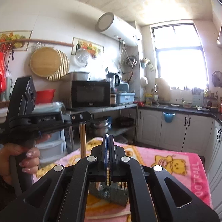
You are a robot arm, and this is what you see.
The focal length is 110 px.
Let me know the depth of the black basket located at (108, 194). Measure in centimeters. 25.7 centimeters.
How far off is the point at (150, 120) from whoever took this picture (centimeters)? 156.8 centimeters.
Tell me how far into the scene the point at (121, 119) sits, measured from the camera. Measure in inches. 67.2 inches.
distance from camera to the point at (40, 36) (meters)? 0.780 meters.
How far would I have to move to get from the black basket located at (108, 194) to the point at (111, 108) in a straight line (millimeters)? 998 millimeters.
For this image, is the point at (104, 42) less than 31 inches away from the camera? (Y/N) N.
